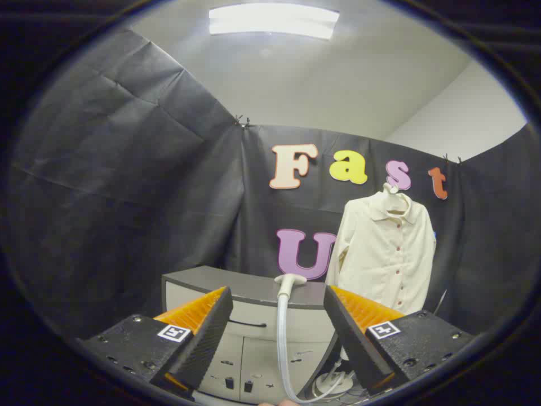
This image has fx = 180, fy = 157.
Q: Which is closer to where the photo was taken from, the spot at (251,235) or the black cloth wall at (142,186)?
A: the black cloth wall at (142,186)
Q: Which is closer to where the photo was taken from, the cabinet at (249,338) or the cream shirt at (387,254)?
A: the cabinet
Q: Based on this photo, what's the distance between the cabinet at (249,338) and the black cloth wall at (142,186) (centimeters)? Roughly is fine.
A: approx. 62 centimeters
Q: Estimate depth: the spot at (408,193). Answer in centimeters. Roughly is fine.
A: approx. 91 centimeters
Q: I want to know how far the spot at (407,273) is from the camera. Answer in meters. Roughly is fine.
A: approx. 0.49 meters
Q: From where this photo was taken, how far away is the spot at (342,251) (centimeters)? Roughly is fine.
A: approx. 55 centimeters
